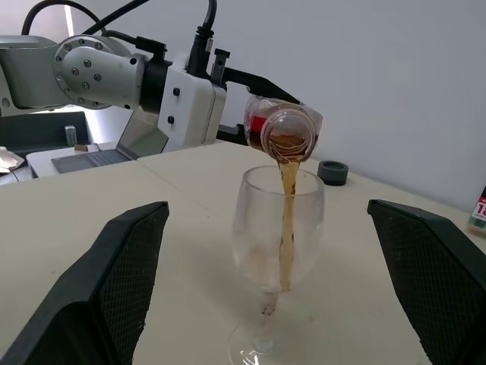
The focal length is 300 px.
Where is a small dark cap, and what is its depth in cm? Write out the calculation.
Pixel: (332, 172)
Endpoints: (318, 170), (347, 175)
Apparent span = √((347 - 318)² + (175 - 170)²) = 29 px
True span ≈ 6.4 cm
Depth = focal length × true span / apparent span = 300 × 6.4 / 29 = 66.2 cm
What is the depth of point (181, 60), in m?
0.238
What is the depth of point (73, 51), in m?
0.238
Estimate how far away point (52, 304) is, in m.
0.055
